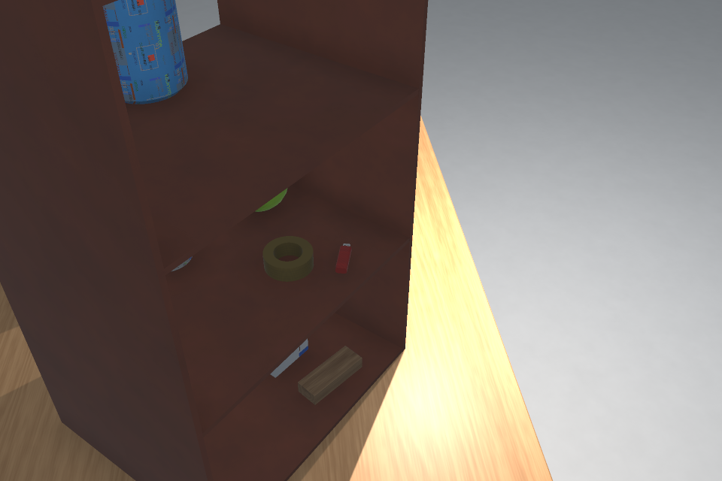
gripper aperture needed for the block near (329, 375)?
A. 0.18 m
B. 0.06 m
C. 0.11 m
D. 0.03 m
D.
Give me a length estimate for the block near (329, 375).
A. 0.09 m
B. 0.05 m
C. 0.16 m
A.
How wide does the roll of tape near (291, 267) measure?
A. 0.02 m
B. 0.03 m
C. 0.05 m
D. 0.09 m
C.
